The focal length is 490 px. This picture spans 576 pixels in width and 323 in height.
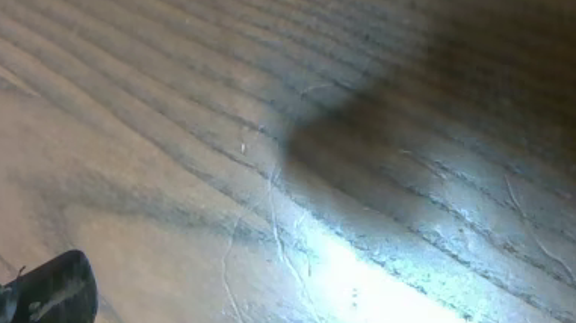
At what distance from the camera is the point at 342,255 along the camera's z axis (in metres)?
0.13

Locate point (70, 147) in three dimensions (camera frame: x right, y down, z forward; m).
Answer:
(-0.074, -0.005, 0.173)

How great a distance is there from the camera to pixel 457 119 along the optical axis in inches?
4.24

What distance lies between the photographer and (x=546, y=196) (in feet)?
0.34

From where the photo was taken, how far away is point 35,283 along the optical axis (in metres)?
0.08

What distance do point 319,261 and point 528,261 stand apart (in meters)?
0.05

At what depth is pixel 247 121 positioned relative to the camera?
0.14 m

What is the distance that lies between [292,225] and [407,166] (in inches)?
1.46

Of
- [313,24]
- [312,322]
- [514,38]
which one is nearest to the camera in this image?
[514,38]

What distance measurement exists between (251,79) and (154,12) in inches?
1.48

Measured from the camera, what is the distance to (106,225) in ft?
0.57

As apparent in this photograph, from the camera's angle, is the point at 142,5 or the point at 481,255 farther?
the point at 142,5

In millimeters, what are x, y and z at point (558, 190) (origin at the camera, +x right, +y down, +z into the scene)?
(58, 6, 101)

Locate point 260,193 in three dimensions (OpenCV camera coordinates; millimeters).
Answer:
(-7, 9, 139)

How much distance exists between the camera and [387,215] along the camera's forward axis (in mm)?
121

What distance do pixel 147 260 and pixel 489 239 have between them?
0.11 metres

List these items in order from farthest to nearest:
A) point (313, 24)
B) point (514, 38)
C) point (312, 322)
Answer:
point (312, 322) → point (313, 24) → point (514, 38)

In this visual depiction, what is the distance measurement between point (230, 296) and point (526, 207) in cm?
8.9

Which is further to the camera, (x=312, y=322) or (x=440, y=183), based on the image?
(x=312, y=322)

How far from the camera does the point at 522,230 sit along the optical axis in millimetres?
106

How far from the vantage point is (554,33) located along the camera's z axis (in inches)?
3.70

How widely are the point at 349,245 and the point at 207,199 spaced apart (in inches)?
1.79

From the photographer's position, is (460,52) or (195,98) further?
(195,98)
